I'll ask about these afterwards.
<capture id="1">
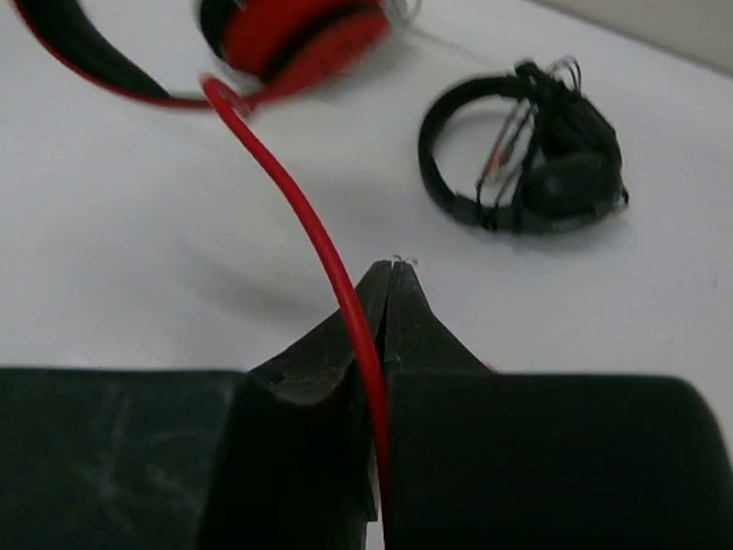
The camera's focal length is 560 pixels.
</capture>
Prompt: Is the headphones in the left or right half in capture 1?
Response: right

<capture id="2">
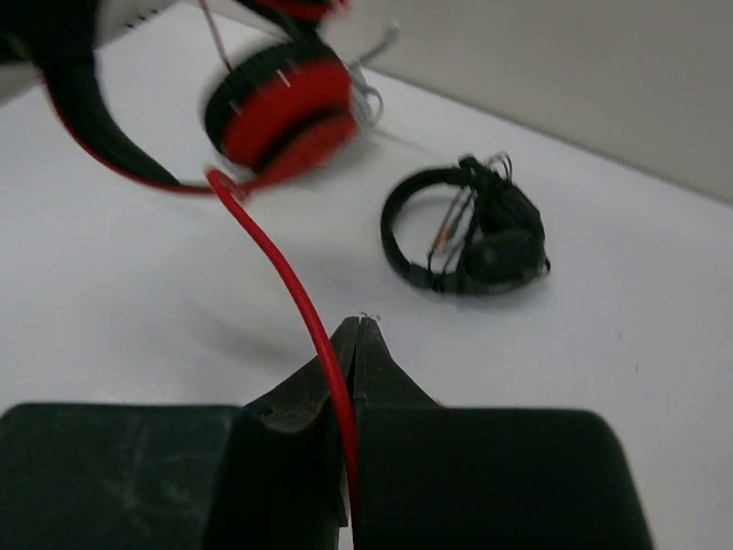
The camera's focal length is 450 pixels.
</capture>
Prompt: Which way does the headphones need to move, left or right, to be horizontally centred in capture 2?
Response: left

